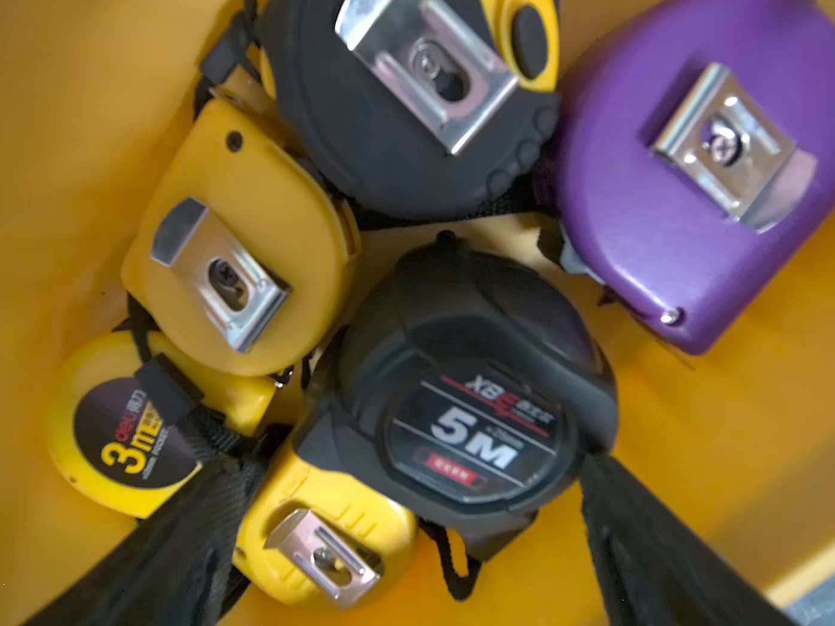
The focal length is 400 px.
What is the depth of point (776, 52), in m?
0.09
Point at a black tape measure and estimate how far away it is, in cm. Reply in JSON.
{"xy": [464, 383], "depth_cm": 8.8}
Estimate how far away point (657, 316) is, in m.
0.10
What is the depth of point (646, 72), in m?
0.09
